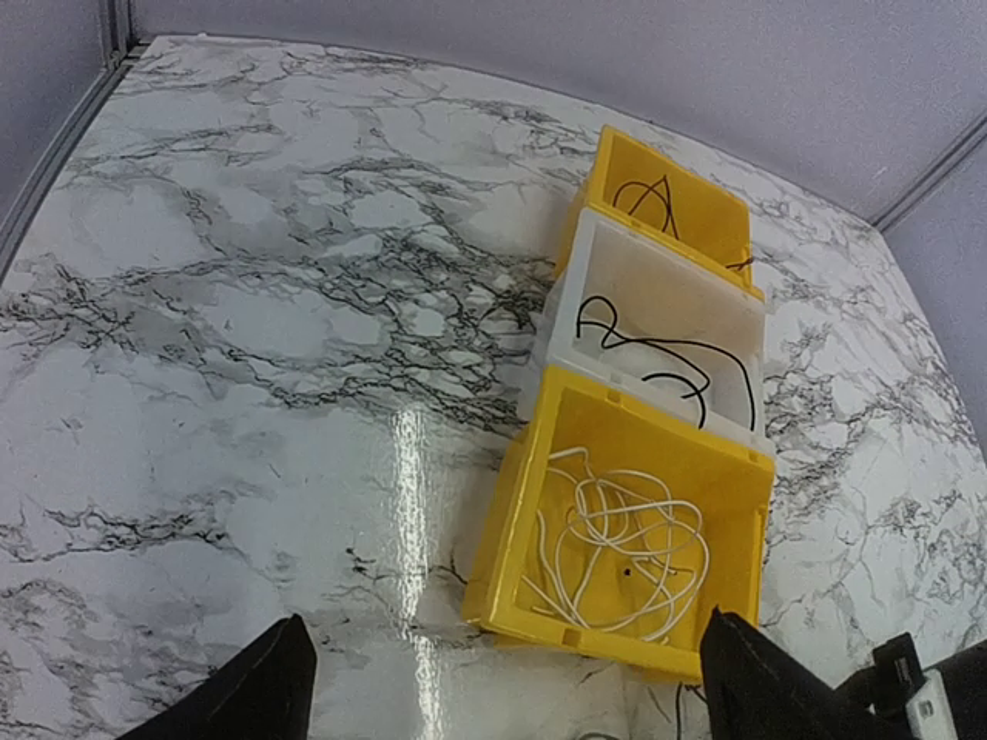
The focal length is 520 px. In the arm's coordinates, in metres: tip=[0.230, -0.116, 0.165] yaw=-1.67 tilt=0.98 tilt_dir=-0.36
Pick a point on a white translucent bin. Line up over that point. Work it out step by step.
White translucent bin: at (663, 296)
Spot straight below the gripper: (393, 645)
Gap right in the picture ≈ 0.155 m
Gap up in the picture ≈ 0.209 m
Picture right, in the arm's axes = (cos(yaw), sin(yaw)) = (cos(-1.67), sin(-1.67)) = (-0.099, -0.995)
Picture up, in the arm's axes = (-sin(yaw), cos(yaw)) = (0.995, -0.099)
Move = gap right × picture right + gap up × picture up = 0.155 × (-0.099, -0.995) + 0.209 × (0.995, -0.099) = (0.193, -0.175) m
New position = tip + move = (0.230, -0.116) + (0.193, -0.175) = (0.423, -0.291) m
Distance to move = √(0.193² + (-0.175)²) = 0.261 m
Lined up before the move (within 0.02 m)? 0.261 ≥ 0.02, so no
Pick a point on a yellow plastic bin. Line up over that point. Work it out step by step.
Yellow plastic bin: at (707, 470)
Spot straight below the gripper: (393, 645)
Gap right in the picture ≈ 0.152 m
Gap up in the picture ≈ 0.085 m
Picture right, in the arm's axes = (cos(yaw), sin(yaw)) = (cos(-1.67), sin(-1.67)) = (-0.099, -0.995)
Picture up, in the arm's axes = (-sin(yaw), cos(yaw)) = (0.995, -0.099)
Move = gap right × picture right + gap up × picture up = 0.152 × (-0.099, -0.995) + 0.085 × (0.995, -0.099) = (0.070, -0.160) m
New position = tip + move = (0.230, -0.116) + (0.070, -0.160) = (0.300, -0.276) m
Distance to move = √(0.070² + (-0.160)²) = 0.175 m
Lined up before the move (within 0.02 m)? 0.175 ≥ 0.02, so no
